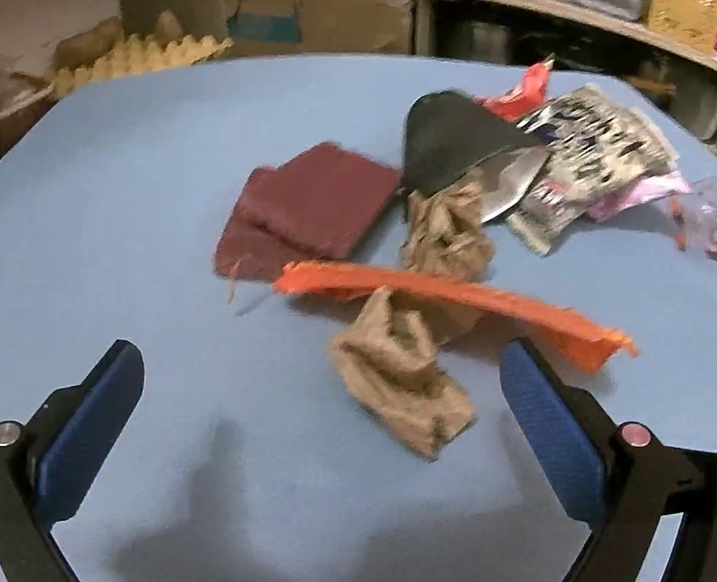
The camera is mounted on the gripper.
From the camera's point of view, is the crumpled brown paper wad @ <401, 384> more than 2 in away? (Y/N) Y
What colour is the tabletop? Light blue
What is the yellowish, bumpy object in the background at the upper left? It looks like an egg tray or egg carton.
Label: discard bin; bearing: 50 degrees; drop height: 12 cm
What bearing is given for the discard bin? 50 degrees
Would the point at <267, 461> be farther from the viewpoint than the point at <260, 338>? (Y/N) N
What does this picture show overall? A gripper's two fingers reach over a table holding crumpled paper, an orange strip, folded dark red material and shiny wrappers, with shelves and boxes behind.
